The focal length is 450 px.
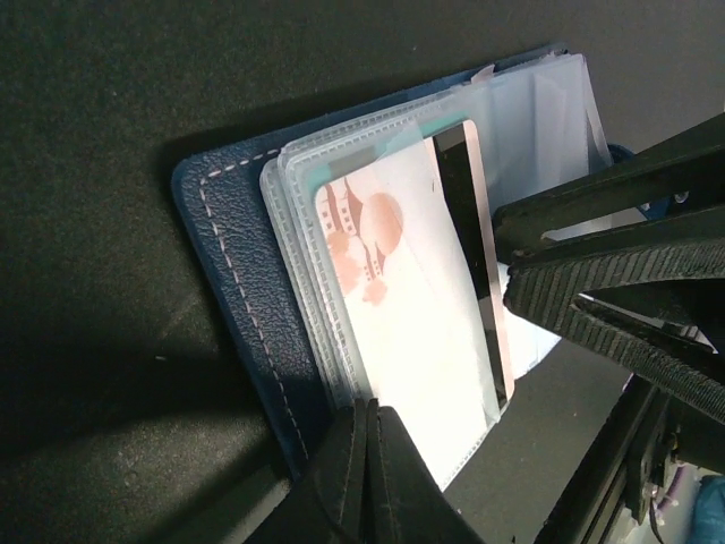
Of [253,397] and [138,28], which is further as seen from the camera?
[253,397]

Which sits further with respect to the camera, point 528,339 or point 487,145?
point 528,339

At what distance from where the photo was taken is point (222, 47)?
0.075 metres

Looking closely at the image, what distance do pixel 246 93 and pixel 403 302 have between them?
0.172 feet

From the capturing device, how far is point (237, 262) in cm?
7.6

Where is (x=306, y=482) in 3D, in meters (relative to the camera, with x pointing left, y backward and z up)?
(0.008, -0.061, -0.028)

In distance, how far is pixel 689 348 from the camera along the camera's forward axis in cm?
11.2

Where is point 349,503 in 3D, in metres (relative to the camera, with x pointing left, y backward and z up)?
(0.002, -0.058, -0.030)

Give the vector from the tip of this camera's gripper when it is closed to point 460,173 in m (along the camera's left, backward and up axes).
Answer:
(-0.023, -0.011, 0.058)

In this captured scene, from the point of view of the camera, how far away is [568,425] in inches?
8.69

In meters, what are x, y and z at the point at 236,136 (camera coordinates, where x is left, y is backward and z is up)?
(0.023, -0.079, 0.025)

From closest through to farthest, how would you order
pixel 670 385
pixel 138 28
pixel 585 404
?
1. pixel 138 28
2. pixel 670 385
3. pixel 585 404

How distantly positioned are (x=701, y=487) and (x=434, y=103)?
2.776 ft

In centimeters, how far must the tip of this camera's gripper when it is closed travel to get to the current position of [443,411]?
2.7

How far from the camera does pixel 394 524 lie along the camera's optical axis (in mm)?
52

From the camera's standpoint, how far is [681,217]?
0.096 meters

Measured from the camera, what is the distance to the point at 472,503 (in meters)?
0.157

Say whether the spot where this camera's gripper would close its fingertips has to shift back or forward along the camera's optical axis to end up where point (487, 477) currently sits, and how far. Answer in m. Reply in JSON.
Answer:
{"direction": "forward", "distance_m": 0.067}

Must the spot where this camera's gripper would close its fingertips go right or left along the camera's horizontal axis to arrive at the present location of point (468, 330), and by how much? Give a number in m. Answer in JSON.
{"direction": "right", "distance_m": 0.027}

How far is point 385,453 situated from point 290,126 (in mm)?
60

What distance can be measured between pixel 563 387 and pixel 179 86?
20.4 cm

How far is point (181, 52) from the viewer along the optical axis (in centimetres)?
7.0

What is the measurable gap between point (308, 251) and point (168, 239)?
2.3 centimetres

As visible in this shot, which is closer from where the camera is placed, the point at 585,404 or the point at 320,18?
the point at 320,18

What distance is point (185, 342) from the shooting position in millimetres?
76

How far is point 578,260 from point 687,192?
0.143 feet

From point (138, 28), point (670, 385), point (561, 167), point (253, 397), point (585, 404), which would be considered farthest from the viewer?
point (585, 404)
